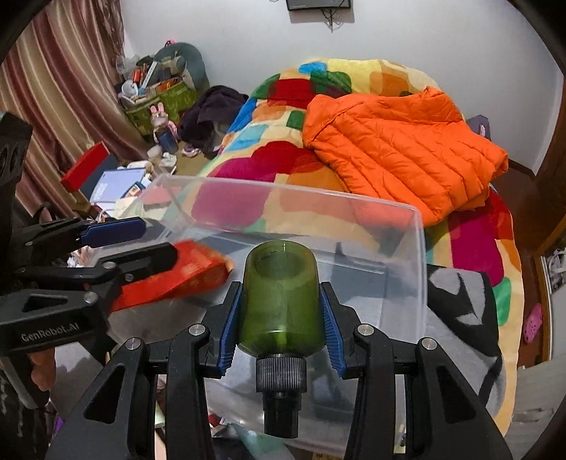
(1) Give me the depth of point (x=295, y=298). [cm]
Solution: ~9.2cm
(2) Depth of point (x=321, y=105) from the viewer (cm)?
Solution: ~49.7cm
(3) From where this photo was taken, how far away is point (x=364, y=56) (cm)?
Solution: ~101.2cm
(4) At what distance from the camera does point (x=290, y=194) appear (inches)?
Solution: ~6.9in
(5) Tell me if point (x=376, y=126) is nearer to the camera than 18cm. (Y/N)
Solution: N
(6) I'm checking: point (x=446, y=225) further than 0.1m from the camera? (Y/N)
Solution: Y
